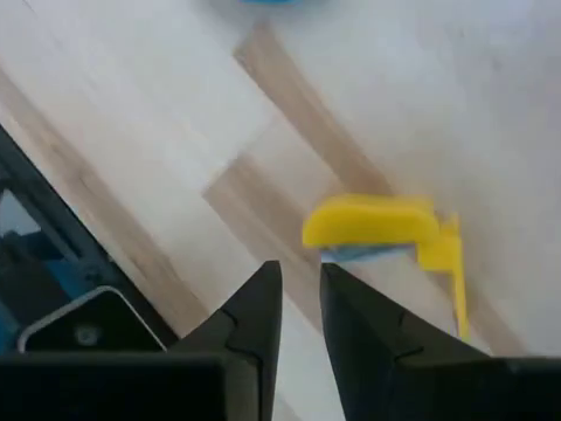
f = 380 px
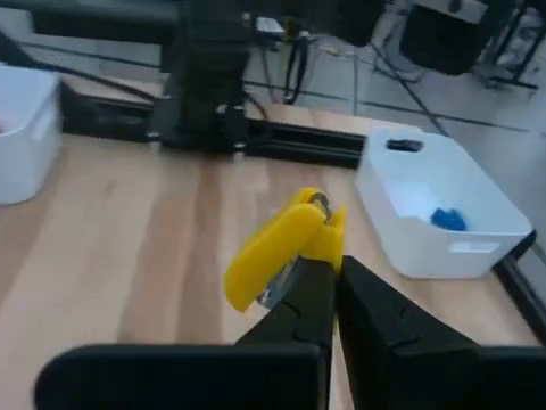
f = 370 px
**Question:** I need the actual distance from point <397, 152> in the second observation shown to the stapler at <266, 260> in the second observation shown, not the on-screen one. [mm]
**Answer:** around 444 mm

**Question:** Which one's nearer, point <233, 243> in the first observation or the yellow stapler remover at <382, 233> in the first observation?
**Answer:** the yellow stapler remover at <382, 233> in the first observation

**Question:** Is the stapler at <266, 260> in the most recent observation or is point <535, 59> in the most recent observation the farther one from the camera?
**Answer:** point <535, 59> in the most recent observation

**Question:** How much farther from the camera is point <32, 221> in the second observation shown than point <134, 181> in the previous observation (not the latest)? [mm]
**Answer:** 217 mm

